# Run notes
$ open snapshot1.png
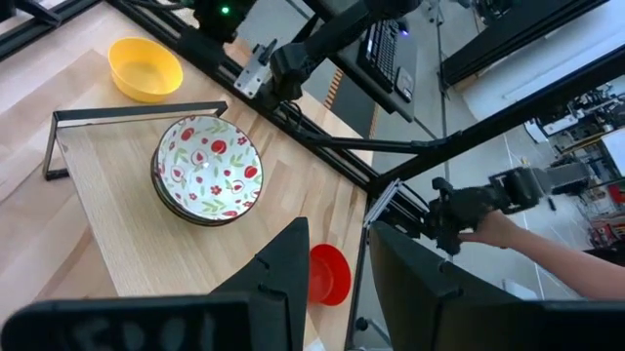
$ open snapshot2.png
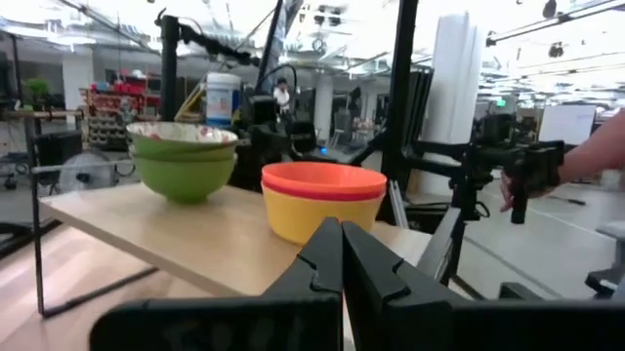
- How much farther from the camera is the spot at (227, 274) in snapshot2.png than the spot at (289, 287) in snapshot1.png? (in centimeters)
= 16.4
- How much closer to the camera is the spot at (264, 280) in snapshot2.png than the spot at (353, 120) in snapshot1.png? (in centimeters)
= 220.7
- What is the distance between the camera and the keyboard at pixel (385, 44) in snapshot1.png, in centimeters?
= 108.8
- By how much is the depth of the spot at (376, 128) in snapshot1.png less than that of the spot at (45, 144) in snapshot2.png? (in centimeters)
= 49.8
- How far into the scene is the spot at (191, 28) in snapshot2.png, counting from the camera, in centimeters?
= 100.2
